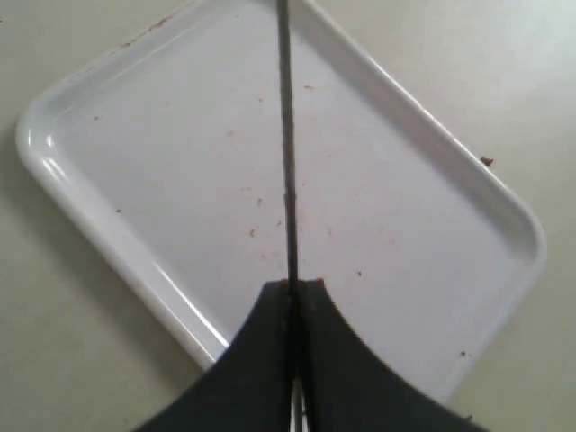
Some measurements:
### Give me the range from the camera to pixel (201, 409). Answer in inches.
Approximately 2.5 inches

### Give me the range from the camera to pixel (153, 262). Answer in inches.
Approximately 9.0 inches

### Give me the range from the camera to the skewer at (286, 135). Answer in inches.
Approximately 10.5 inches

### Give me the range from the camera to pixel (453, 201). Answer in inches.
Approximately 10.6 inches

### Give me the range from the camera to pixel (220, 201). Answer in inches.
Approximately 9.7 inches

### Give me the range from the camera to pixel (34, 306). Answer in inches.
Approximately 8.5 inches

